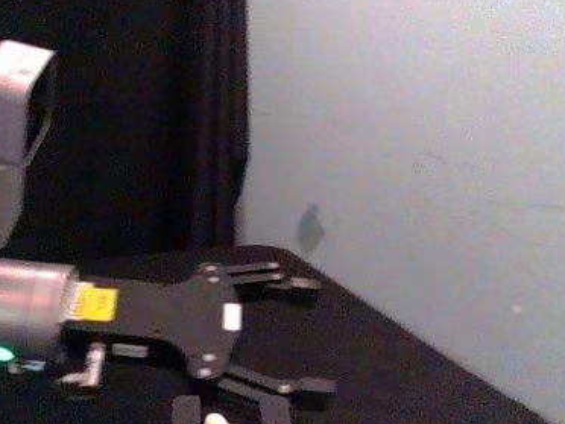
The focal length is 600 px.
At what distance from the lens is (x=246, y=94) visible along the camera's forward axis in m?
0.951

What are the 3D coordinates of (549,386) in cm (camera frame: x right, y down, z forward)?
(21.1, 14.0, 50.5)

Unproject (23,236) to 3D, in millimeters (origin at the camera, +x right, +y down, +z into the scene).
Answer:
(-404, 38, 891)

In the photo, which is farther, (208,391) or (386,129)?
(386,129)

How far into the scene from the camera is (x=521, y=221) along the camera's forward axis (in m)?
0.519

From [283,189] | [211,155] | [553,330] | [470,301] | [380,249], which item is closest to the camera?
[553,330]

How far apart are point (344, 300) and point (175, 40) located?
495 millimetres

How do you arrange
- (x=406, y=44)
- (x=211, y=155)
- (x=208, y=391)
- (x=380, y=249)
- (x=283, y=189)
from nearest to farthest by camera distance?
1. (x=208, y=391)
2. (x=406, y=44)
3. (x=380, y=249)
4. (x=283, y=189)
5. (x=211, y=155)

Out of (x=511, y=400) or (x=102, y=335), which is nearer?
(x=102, y=335)

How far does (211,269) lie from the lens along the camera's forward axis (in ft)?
1.195

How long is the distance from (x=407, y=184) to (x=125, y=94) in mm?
487

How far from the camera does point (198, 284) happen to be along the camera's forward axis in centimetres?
35.4

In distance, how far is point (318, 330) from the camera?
63.0cm

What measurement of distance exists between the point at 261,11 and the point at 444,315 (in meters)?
0.520

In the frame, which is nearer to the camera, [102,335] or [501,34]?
[102,335]

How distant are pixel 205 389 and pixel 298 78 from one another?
57.5 centimetres

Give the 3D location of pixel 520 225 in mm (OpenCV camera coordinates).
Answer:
(193, 12, 519)

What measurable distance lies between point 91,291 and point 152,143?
0.650 meters

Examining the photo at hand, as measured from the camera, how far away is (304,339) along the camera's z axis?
61.0 centimetres

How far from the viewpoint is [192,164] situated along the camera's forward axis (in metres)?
0.967

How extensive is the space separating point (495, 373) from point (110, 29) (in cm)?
69.2

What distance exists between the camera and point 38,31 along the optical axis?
829 mm

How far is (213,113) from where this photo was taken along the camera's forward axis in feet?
3.096
